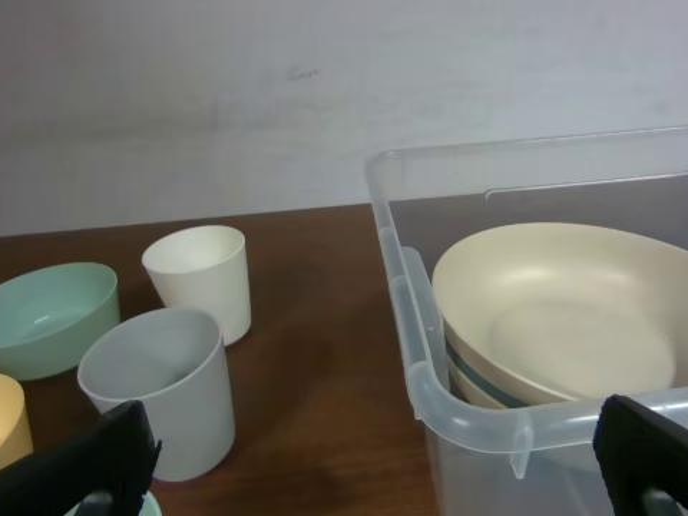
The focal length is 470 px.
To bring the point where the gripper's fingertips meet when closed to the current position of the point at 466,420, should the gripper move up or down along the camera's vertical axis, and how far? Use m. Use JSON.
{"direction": "down", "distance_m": 0.020}

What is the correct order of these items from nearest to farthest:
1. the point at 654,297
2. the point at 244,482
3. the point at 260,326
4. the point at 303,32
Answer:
the point at 244,482, the point at 654,297, the point at 260,326, the point at 303,32

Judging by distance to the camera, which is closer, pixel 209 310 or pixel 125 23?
pixel 209 310

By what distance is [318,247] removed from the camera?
1.724ft

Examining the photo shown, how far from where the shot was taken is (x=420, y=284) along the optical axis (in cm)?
21.8

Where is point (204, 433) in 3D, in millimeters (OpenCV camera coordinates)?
(-77, 97, 264)

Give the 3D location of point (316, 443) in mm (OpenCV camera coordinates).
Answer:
(-17, 117, 295)

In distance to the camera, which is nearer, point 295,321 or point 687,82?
point 295,321

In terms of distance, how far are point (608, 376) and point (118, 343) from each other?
300 millimetres

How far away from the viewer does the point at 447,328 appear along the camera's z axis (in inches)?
10.49

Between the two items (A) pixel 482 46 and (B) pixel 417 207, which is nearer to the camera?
(B) pixel 417 207

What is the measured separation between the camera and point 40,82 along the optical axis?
0.554 m

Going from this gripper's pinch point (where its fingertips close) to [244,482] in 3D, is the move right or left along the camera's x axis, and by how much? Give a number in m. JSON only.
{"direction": "left", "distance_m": 0.065}

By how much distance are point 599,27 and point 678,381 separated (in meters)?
0.432

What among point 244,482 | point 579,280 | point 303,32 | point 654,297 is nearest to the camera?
point 244,482

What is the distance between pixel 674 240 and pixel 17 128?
0.721 metres

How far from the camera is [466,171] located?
1.187ft

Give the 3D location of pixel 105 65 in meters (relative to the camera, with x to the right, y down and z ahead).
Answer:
(-0.267, -0.217, 0.543)

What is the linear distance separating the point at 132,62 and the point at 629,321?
22.20 inches

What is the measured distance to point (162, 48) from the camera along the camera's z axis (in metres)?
0.533

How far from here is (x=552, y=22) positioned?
51.5 centimetres

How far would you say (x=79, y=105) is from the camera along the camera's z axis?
0.565 m

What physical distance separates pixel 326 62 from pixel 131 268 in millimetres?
318

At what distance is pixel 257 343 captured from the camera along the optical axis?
0.389 metres

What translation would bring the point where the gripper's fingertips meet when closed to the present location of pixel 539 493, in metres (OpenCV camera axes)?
(0.088, 0.080, 0.122)

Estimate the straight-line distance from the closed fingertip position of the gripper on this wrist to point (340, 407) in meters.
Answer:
0.234

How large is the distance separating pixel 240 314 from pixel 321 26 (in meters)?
0.339
